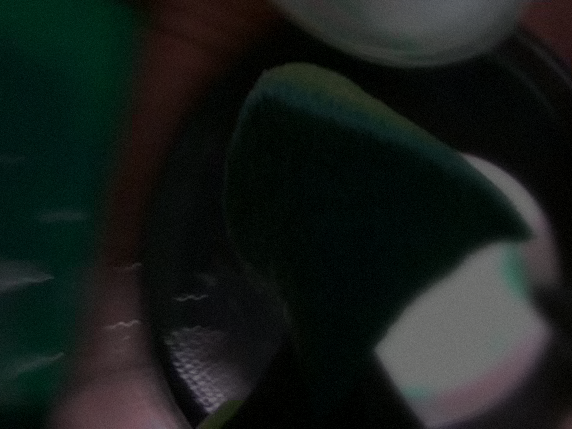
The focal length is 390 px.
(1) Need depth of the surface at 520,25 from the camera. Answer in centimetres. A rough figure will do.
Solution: 25 cm.
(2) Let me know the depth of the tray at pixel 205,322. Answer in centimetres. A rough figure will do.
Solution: 25 cm.
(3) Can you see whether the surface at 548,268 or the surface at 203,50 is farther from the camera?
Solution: The surface at 548,268.
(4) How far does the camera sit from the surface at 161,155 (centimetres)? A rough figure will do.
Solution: 24 cm.
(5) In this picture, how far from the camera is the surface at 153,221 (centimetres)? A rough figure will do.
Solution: 24 cm.
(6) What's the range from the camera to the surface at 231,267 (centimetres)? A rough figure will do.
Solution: 25 cm.
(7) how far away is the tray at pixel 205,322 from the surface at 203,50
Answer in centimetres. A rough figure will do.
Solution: 17 cm.
